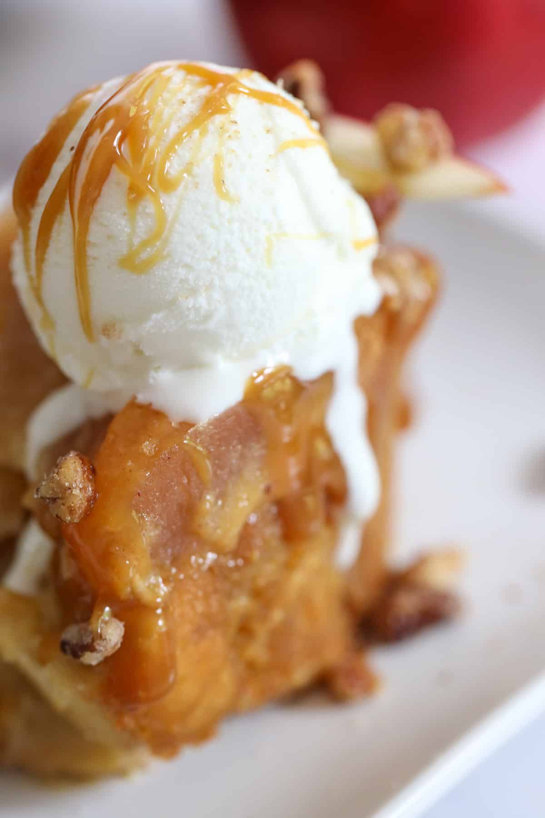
0.1 meters: is the apple slice farther than that from the camera? Answer yes or no. yes
From the scoop of vanilla ice cream at (208, 259), how far is the apple slice at (378, 171)? Use m. roughly 0.060 meters
Answer this for the image: pixel (173, 117) closer to the camera than the candied pecan piece at (418, 597)? Answer yes or no. yes
Does the camera see pixel (468, 180) at a greater distance than the scoop of vanilla ice cream at (208, 259)? Answer yes or no. yes
please estimate depth for pixel (521, 36)
Use m. roughly 0.308 meters
In this picture, how far from the camera is pixel (458, 540)? Use m. roughly 0.245 meters
